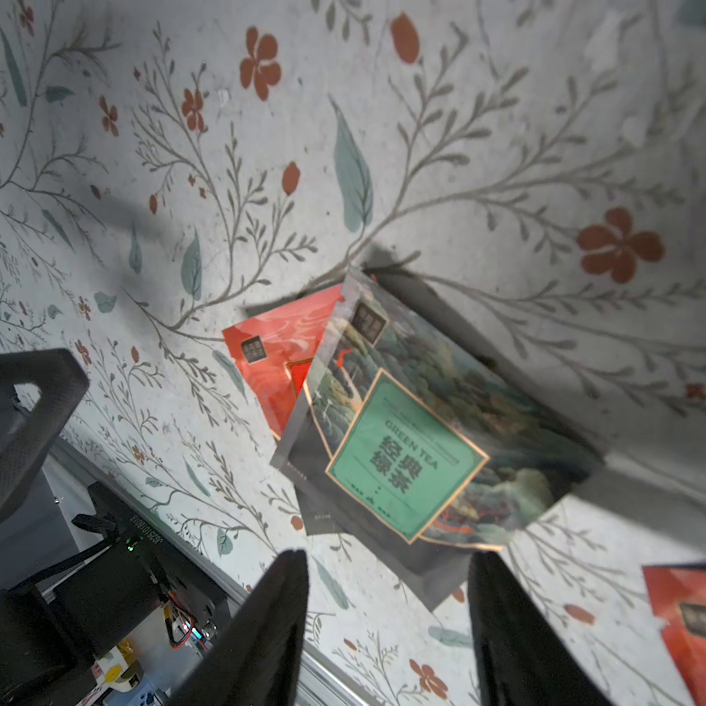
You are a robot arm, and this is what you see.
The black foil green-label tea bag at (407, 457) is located 0.031 metres from the end effector's fingertips.
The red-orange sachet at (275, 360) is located 0.081 metres from the end effector's fingertips.
